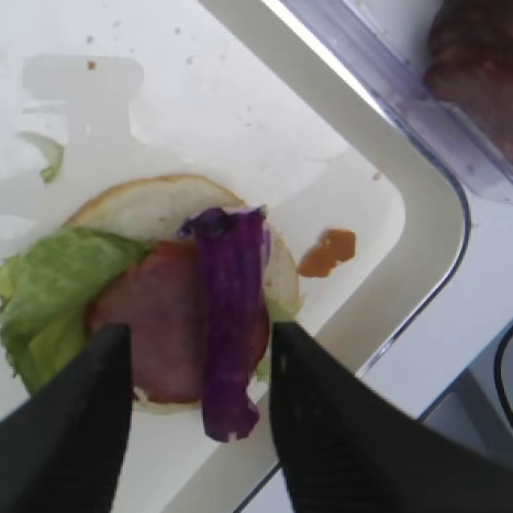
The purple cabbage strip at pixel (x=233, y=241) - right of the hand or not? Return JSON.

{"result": true}

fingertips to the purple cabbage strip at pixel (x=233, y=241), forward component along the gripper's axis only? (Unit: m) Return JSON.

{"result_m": 0.050}

